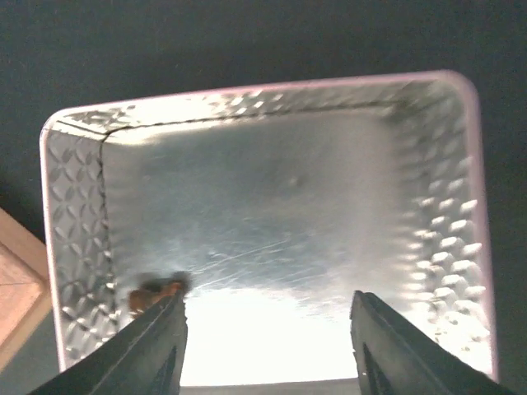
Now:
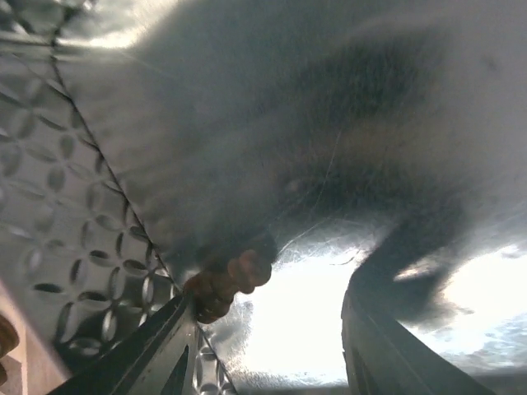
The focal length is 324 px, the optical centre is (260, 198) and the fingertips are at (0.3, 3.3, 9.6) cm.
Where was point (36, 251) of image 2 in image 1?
[65, 247]
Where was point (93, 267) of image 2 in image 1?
[84, 268]
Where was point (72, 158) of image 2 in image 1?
[93, 199]
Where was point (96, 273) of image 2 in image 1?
[84, 272]
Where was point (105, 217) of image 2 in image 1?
[96, 241]
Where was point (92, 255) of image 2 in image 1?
[85, 261]
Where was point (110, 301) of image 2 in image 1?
[85, 291]
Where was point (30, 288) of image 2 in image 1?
[58, 265]
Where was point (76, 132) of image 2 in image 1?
[97, 184]
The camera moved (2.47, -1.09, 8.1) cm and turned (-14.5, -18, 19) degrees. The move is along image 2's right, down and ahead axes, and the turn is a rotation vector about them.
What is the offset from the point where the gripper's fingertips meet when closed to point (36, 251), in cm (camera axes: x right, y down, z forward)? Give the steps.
In image 1: (65, 247)
Lens distortion: small
Without the rotation = (65, 247) rotated by (14.5, 18, -19) degrees = (196, 202)
Shift in x = 196 − 36 = 160 px
Pixels from centre = 196 − 260 = -64 px
Depth = (focal length × move right − pixels from centre × move ahead) ÷ shift = (324 × 2.47 − (-64) × 8.1) ÷ 160 = (800.28 − (-518.4)) ÷ 160 = 1318.68 ÷ 160 = 8.2 cm
Right of the camera = (x − centre x) × depth ÷ focal length = (36 − 260) × 8.2 ÷ 324 = -5.7 cm
Down from the camera = (y − centre y) × depth ÷ focal length = (251 − 198) × 8.2 ÷ 324 = 1.3 cm
Offset = (right, down, depth) − fingertips = (-5.7, 1.3, 8.2) − (0.3, 3.3, 9.6) = (-6.0, -2.0, -1.4) cm
Between the fingers? no
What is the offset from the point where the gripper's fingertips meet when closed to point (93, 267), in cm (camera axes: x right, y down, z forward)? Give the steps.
In image 1: (84, 268)
Lens distortion: small
Without the rotation = (84, 268) rotated by (14.5, 18, -19) degrees = (217, 214)
Shift in x = 217 − 93 = 124 px
Pixels from centre = 217 − 260 = -43 px
Depth = (focal length × move right − pixels from centre × move ahead) ÷ shift = (324 × 2.47 − (-43) × 8.1) ÷ 124 = (800.28 − (-348.3)) ÷ 124 = 1148.58 ÷ 124 = 9.3 cm
Right of the camera = (x − centre x) × depth ÷ focal length = (93 − 260) × 9.3 ÷ 324 = -4.8 cm
Down from the camera = (y − centre y) × depth ÷ focal length = (267 − 198) × 9.3 ÷ 324 = 2.0 cm
Offset = (right, down, depth) − fingertips = (-4.8, 2.0, 9.3) − (0.3, 3.3, 9.6) = (-5.1, -1.3, -0.3) cm
Between the fingers? no
